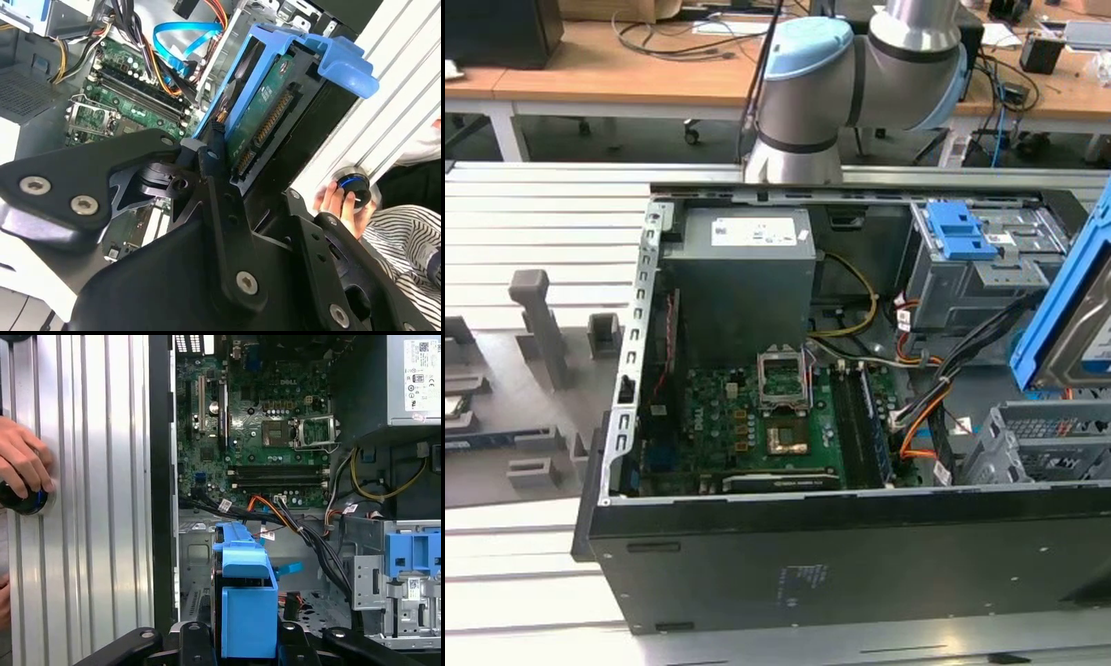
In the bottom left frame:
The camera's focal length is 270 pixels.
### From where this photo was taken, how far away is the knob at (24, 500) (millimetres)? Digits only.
409

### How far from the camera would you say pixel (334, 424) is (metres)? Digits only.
0.41

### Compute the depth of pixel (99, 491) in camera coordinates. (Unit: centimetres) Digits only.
46

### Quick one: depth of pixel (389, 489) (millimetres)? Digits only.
447

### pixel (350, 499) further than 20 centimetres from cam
Yes.

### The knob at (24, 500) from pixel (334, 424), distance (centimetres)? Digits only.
48

